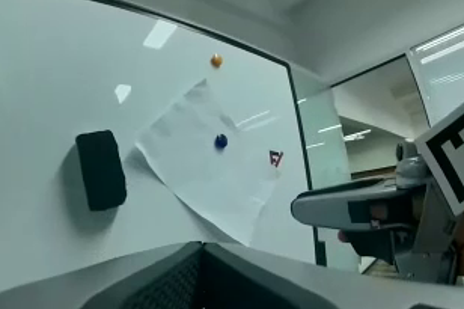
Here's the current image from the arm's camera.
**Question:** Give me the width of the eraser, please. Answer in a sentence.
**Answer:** In reality, the eraser is 5.7 cm wide.

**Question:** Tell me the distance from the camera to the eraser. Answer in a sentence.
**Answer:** The image puts the eraser at a depth of 30.2 cm.

